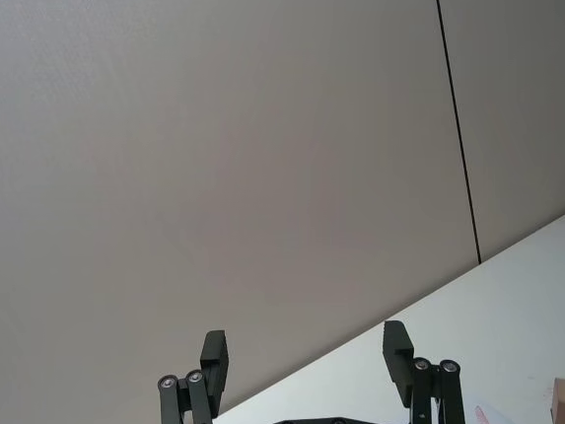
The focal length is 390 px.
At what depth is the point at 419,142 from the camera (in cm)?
45.2

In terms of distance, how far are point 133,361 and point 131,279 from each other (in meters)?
0.077

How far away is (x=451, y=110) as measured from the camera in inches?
18.25

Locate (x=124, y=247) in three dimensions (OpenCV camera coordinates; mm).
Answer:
(-136, 31, 336)

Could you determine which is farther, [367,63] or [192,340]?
[367,63]

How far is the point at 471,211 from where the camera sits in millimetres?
507

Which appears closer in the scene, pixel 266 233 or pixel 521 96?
pixel 266 233

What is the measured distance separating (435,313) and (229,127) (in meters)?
0.312

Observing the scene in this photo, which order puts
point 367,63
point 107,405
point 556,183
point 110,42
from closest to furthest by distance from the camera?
point 110,42 < point 107,405 < point 367,63 < point 556,183

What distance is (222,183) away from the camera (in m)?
0.364

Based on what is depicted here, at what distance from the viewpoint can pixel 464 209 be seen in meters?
0.497

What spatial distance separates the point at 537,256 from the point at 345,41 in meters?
0.367

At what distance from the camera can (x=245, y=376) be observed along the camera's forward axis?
401mm

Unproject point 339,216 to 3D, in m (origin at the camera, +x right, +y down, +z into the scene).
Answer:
(0.062, 0.005, 0.422)

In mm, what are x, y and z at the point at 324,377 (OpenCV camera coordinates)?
(44, 170, 400)

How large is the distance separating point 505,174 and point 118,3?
19.42 inches

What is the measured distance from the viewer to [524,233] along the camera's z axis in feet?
1.810

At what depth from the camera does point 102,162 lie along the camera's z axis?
1.048 feet

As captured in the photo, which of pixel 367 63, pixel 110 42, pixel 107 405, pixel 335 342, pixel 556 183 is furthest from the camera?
pixel 556 183

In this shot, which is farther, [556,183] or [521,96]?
[556,183]

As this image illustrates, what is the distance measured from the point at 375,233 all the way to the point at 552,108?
1.088 ft

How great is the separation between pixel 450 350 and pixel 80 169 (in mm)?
382

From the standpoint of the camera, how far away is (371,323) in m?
0.461
